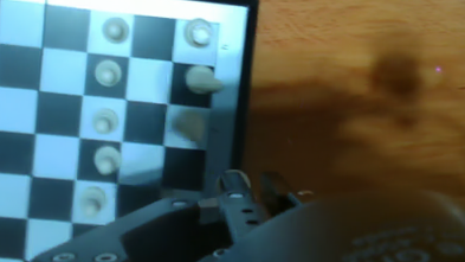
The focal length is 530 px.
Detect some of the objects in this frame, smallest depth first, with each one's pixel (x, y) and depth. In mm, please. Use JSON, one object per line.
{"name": "white chess piece", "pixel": [198, 33], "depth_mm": 262}
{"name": "white chess piece", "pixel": [108, 72], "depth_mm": 267}
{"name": "white chess piece", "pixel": [107, 159], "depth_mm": 270}
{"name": "white chess piece", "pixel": [115, 30], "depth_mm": 272}
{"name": "white chess piece", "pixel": [200, 78], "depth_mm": 272}
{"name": "white chess piece", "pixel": [104, 121], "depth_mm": 273}
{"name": "white chess piece", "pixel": [192, 125], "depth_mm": 280}
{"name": "white chess piece", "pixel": [92, 199], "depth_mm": 280}

